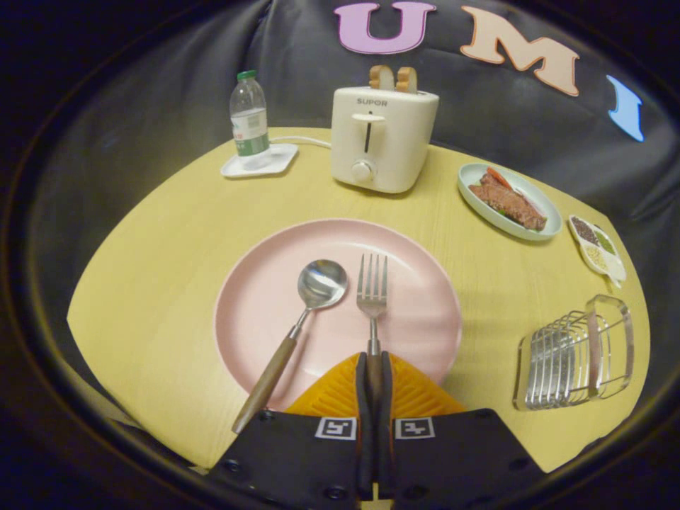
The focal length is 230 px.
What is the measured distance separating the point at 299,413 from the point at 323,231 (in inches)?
8.29

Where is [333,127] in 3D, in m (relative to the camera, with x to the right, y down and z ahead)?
(-0.016, -0.199, 0.272)

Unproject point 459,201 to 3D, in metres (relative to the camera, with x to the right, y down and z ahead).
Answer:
(0.186, -0.101, 0.326)

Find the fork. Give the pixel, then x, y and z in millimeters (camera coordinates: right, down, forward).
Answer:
(372, 294), at (29, 41, 207)

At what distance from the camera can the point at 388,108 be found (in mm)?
215

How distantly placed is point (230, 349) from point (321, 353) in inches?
3.30

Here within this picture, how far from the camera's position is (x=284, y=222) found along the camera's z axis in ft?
1.00

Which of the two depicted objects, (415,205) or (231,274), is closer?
(231,274)

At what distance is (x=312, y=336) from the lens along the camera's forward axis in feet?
0.64

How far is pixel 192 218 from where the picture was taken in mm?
327

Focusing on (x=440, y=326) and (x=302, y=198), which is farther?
(x=302, y=198)

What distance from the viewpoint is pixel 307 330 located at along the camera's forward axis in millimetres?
200

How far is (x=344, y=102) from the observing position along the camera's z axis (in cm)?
23.0

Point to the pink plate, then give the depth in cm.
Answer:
(274,283), 22.9 cm

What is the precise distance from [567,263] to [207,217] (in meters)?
0.58

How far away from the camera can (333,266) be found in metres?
0.23

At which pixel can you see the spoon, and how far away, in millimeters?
(324, 283), 222 millimeters

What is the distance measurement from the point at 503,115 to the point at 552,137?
0.15 meters

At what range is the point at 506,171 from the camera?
34.8 centimetres

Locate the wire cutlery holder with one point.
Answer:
(575, 354)

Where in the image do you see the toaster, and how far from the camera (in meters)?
(382,138), 0.251 meters

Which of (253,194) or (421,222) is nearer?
(421,222)
